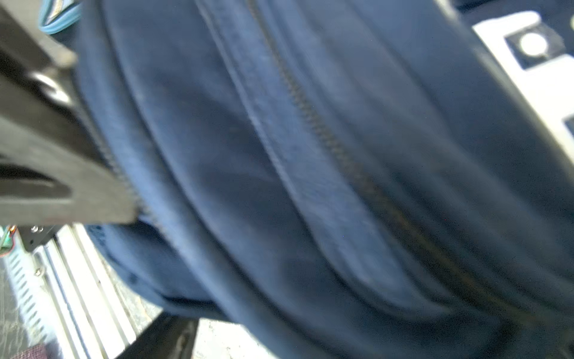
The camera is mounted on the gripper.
measured depth of the surface at 215,71: 54 millimeters.
depth to the surface at 77,341: 238 millimeters.
the surface at 62,275 camera depth: 262 millimeters.
the surface at 77,341 to the surface at 215,71 straight line: 353 millimeters.
camera depth of the surface at 79,307: 247 millimeters.
